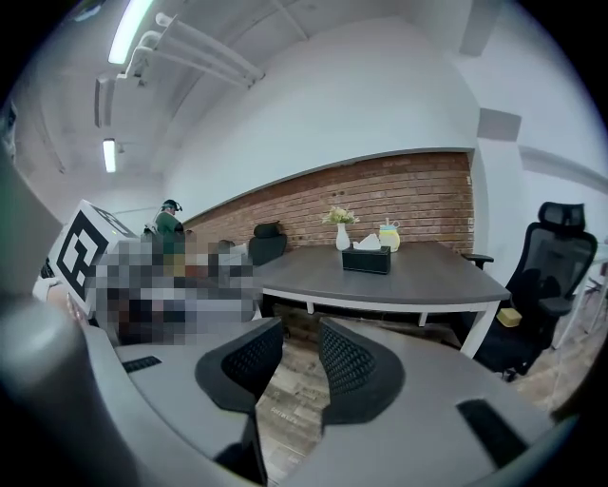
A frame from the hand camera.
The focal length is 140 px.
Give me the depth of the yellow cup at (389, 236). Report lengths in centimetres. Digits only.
79.4
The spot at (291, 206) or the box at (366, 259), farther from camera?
spot at (291, 206)
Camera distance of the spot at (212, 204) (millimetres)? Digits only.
1770
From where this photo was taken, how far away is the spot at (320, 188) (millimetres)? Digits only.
1207
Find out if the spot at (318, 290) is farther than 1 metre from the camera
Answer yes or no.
no
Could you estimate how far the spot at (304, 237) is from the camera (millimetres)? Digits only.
1388
